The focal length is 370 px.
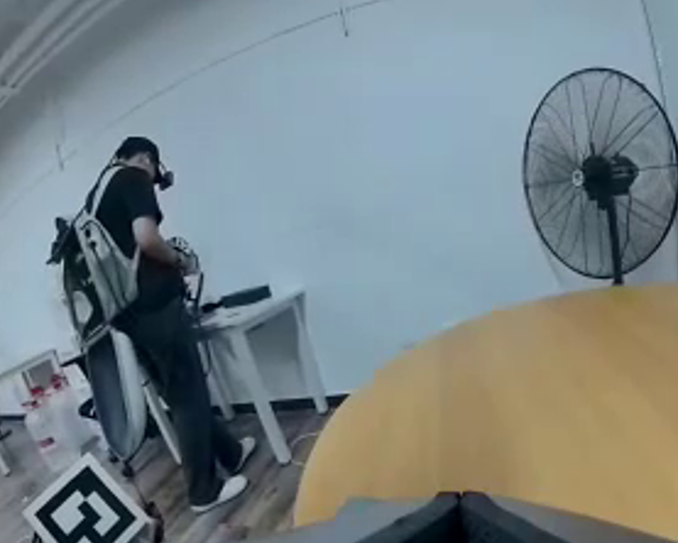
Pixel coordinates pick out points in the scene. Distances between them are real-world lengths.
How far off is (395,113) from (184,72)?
1.387 metres

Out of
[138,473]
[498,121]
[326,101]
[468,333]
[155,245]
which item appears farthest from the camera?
[138,473]

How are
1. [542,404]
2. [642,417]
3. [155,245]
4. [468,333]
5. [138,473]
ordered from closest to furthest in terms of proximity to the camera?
[642,417], [542,404], [468,333], [155,245], [138,473]

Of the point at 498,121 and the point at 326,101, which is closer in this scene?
the point at 498,121

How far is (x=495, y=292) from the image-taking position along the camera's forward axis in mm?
1712

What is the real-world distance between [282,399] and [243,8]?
2.343 m

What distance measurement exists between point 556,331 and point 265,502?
1561 millimetres

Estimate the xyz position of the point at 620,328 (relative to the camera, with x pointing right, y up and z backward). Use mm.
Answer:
(487, -96, -514)

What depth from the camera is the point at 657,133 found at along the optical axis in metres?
0.913

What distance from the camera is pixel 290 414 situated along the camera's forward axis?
2294 millimetres

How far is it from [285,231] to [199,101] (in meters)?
0.971

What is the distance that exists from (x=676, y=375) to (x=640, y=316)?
0.808 ft

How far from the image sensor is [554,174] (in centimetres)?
122.2

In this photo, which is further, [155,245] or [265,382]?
[265,382]

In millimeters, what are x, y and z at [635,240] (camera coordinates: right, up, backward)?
(1063, 140, -1062)

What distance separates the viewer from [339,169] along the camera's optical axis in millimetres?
1931

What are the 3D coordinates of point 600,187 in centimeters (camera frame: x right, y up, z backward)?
(92.7, 33.8, -110.7)

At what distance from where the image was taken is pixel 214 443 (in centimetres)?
182.3

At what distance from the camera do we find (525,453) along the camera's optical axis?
31.6cm

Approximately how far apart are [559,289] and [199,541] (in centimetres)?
204.8

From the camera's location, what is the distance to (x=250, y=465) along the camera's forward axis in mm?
1904

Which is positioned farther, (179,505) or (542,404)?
(179,505)

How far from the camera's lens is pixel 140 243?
4.382 ft
